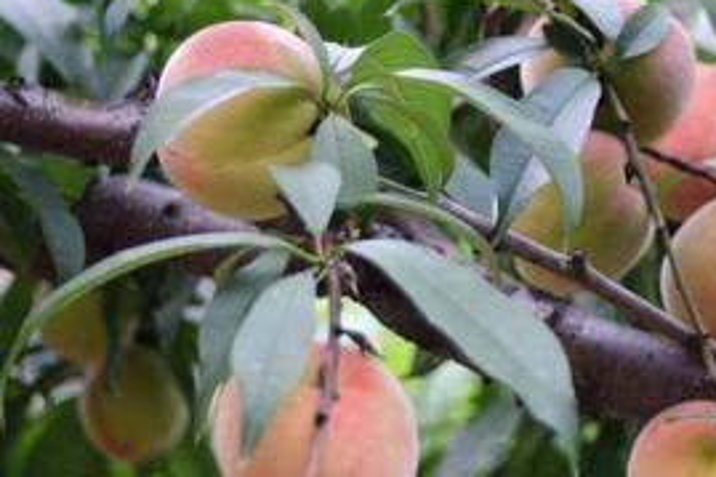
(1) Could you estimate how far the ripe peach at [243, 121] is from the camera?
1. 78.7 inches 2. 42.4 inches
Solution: 2.
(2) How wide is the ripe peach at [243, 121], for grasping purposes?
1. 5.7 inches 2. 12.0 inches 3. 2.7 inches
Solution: 3.
